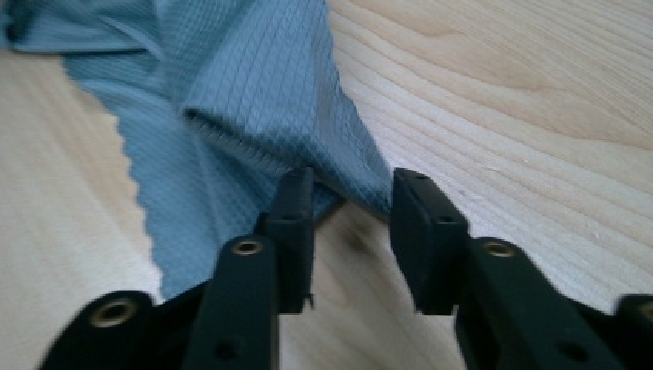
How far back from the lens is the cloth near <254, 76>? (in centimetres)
Approx. 13.0 cm

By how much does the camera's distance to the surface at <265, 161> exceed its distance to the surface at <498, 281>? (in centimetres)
Approx. 6.3 cm

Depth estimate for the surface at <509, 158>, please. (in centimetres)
Approx. 13.5 cm

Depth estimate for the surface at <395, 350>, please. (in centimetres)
Approx. 11.0 cm

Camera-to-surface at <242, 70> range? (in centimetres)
Approx. 13.1 cm

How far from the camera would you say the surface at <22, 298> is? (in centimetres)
Approx. 12.6 cm

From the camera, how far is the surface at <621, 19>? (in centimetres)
Approx. 16.2 cm

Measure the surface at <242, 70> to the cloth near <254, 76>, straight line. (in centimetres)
Approx. 0.6 cm

